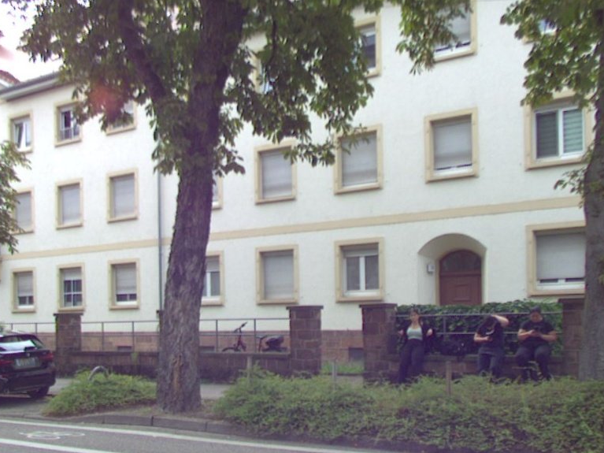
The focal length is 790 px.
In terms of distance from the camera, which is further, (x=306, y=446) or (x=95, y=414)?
(x=95, y=414)

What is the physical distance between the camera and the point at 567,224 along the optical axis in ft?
63.6

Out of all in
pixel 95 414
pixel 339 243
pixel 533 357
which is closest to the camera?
pixel 95 414

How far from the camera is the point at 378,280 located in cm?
2197

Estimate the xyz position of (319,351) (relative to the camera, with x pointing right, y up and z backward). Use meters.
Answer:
(0.34, -2.48, -15.94)

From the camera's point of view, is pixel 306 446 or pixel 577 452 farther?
pixel 306 446

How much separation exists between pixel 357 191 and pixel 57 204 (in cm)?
1247

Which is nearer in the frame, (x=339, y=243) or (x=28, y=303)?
(x=339, y=243)

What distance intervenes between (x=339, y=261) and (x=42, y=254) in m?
12.6

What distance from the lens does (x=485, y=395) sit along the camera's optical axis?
9547 millimetres

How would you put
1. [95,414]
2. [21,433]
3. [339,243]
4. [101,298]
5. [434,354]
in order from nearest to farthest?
[21,433], [95,414], [434,354], [339,243], [101,298]

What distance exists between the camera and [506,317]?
13.7 m

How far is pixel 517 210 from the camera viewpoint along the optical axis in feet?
65.7

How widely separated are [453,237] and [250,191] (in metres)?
6.49

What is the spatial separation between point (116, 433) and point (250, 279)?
13741mm

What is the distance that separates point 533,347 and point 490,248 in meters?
7.10

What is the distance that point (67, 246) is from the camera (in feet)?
93.0

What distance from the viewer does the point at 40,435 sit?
33.0ft

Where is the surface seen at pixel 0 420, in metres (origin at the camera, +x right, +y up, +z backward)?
(-4.93, -3.05, -12.18)

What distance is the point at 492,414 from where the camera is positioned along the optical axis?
9.00 meters

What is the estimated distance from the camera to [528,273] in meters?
19.7

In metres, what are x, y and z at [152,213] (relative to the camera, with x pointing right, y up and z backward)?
(-5.05, 0.45, -26.28)

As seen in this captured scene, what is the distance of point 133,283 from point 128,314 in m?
1.07
